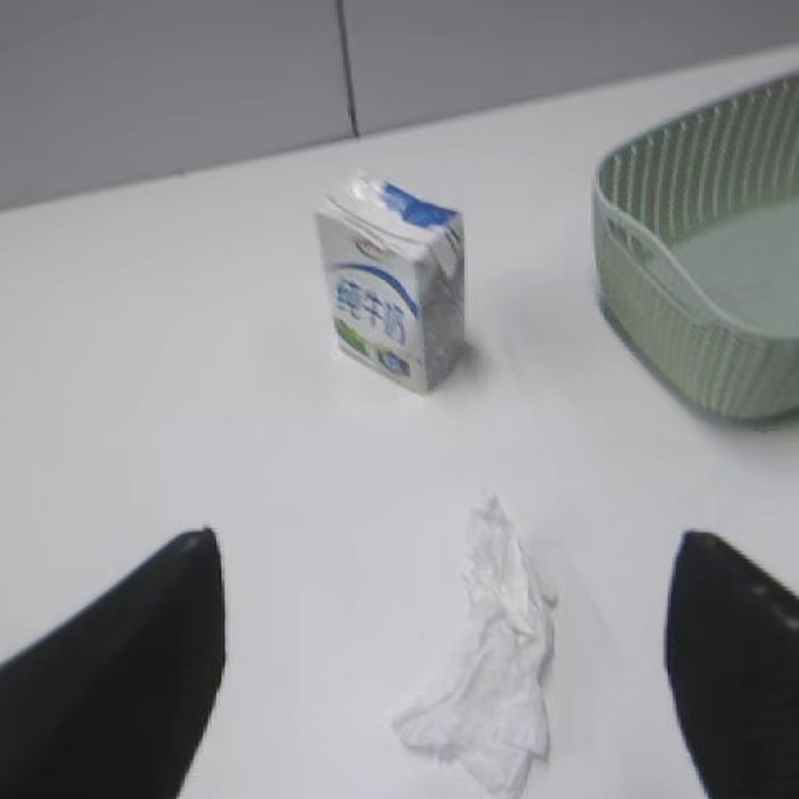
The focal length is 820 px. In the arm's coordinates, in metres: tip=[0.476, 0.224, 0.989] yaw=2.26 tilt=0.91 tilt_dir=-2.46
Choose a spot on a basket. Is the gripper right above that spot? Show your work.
Basket: pixel (724, 357)
Spot straight below the gripper: (426, 768)
Error right in the picture ~ 0.119 m
Error up in the picture ~ 0.146 m
Picture right, in the arm's axes = (cos(yaw), sin(yaw)) = (cos(2.26), sin(2.26)) = (-0.636, 0.772)
Picture up, in the arm's axes = (-sin(yaw), cos(yaw)) = (-0.772, -0.636)
Move = error right * picture right + error up * picture up = 0.119 * (-0.636, 0.772) + 0.146 * (-0.772, -0.636) = (-0.188, -0.001) m
New position = tip + move = (0.476, 0.224) + (-0.188, -0.001) = (0.288, 0.223) m
Distance to move = sqrt((-0.188)**2 + (-0.001)**2) = 0.188 m
Lined up (within 0.02 m)? 0.188 >= 0.02, so no
